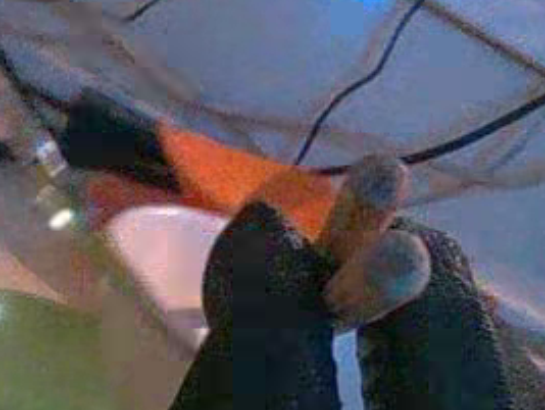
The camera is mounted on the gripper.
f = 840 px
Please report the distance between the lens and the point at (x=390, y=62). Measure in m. 0.579
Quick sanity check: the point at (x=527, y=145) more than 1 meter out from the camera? No
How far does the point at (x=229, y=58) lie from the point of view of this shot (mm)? 578
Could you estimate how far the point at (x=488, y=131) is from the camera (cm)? 53.1
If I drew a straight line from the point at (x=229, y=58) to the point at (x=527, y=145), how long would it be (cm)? 22.3
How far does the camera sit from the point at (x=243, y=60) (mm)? 578
